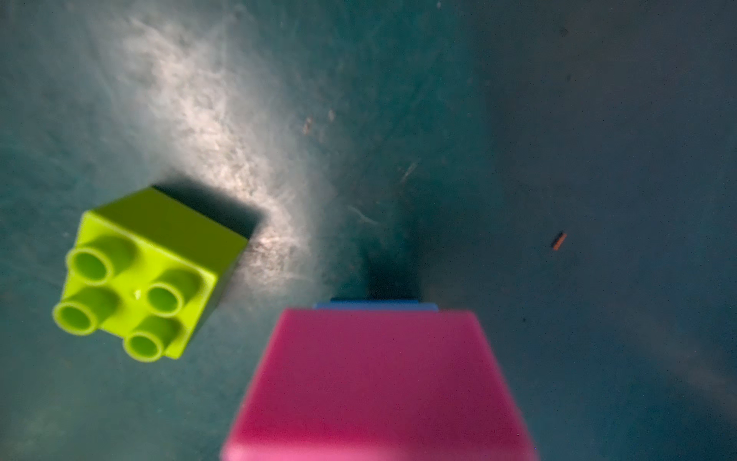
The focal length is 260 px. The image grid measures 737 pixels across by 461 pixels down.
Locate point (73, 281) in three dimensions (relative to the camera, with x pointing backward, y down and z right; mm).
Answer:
(-64, 13, -73)

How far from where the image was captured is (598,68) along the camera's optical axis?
69 mm

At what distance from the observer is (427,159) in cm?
7.6

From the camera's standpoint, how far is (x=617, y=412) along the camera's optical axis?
11.9cm

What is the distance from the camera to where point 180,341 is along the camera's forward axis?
7.2 centimetres

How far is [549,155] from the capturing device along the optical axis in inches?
3.03

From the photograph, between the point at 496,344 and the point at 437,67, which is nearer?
the point at 437,67

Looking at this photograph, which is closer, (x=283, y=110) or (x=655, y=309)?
(x=283, y=110)

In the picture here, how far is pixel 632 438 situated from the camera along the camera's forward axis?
12.6 cm

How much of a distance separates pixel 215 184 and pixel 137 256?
0.026 metres

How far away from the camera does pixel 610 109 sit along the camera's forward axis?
0.239 feet

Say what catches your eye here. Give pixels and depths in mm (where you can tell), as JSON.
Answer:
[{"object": "light blue brick", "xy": [377, 306]}, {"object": "lime green brick", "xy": [143, 271], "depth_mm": 65}, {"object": "pink brick", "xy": [379, 383]}]

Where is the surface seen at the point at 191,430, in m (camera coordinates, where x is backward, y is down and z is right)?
(-0.115, 0.085, -0.078)

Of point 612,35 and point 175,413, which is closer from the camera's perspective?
point 612,35

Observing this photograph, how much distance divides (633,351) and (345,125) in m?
0.142

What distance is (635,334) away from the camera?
0.103 m

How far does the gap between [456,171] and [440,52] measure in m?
0.030

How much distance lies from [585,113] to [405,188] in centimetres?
5.4
